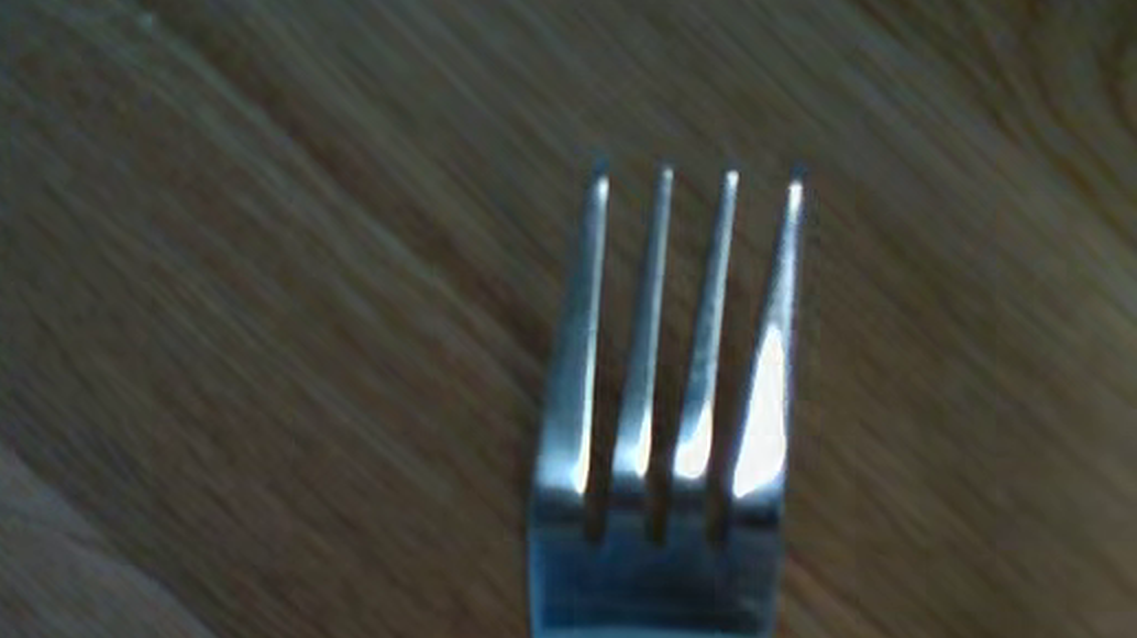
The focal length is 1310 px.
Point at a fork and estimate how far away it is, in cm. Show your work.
Pixel: (649, 606)
Opposite edges: (531, 589), (773, 607)
Size in pixels = sqrt((773 - 531)^2 + (607 - 589)^2) = 243 px
True size ≈ 2.7 cm
Depth = focal length * true size / size in pixels = 1310 * 2.7 / 243 = 14.6 cm
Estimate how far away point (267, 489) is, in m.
0.15
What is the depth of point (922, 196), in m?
0.15
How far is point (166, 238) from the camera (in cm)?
15.3
